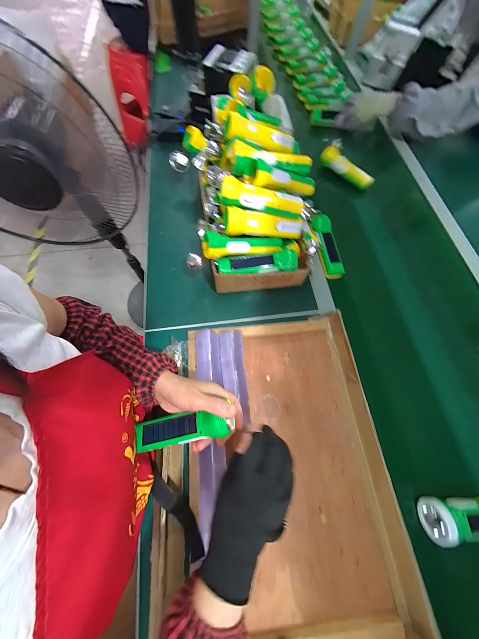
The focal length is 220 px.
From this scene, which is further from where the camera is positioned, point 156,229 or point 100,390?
point 156,229

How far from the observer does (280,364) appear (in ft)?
1.502

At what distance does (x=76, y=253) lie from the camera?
1407 mm

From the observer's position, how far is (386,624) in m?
0.310

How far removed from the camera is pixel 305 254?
46.9cm

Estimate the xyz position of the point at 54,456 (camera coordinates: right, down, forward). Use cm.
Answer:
(-15.3, 11.4, 18.1)

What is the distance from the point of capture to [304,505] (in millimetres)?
373

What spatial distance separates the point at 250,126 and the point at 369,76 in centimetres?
85.9

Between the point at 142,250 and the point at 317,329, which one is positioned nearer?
the point at 317,329

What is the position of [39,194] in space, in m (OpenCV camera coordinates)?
(-0.418, -0.260, 0.454)

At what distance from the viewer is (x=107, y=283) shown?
1422 millimetres

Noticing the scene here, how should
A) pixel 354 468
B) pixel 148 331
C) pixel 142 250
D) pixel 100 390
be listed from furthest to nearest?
pixel 142 250, pixel 148 331, pixel 354 468, pixel 100 390

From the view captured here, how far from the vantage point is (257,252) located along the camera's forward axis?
457mm

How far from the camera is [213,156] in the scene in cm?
52.3

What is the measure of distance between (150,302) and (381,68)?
129.2 cm

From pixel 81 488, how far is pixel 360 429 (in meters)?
0.421

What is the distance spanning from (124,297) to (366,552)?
1.528m

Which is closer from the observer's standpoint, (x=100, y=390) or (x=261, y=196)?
(x=100, y=390)

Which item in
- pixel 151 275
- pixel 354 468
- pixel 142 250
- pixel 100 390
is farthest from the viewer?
pixel 142 250

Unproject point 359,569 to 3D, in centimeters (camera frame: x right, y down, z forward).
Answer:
(18.2, 37.7, 32.9)

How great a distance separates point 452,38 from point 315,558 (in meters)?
1.496

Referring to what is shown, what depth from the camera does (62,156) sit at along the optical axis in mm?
505

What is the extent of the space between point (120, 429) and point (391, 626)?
47.2 cm
